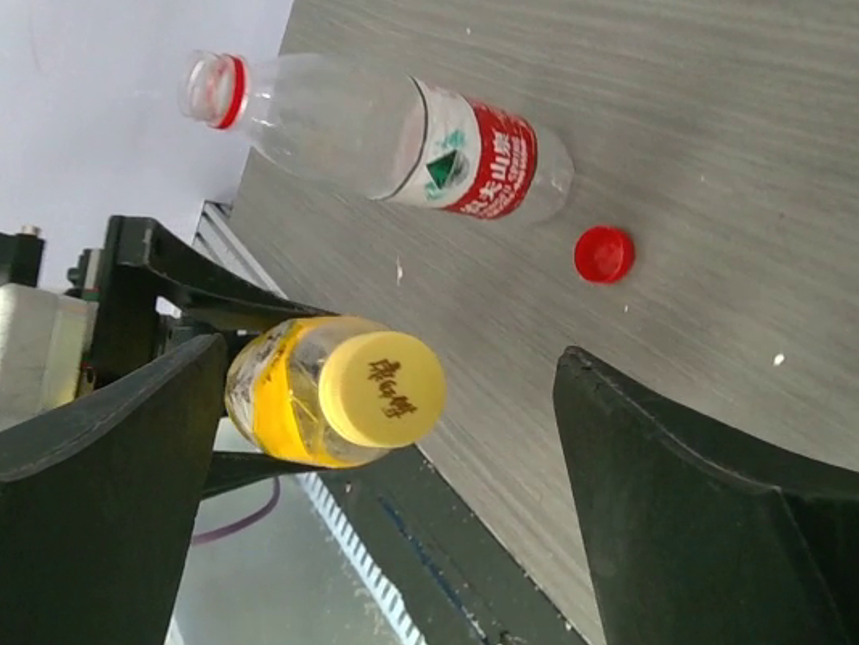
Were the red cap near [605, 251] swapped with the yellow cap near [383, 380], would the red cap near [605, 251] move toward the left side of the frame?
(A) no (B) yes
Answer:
(B) yes
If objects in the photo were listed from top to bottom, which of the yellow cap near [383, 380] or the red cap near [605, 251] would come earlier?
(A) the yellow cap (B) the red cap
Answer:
(B) the red cap
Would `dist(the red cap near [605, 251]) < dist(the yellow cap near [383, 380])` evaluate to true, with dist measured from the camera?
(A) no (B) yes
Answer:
(A) no
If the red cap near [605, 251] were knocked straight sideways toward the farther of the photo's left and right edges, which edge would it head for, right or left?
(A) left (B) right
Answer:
(A) left
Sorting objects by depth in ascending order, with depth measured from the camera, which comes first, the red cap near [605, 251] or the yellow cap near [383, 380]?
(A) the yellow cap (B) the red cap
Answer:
(A) the yellow cap
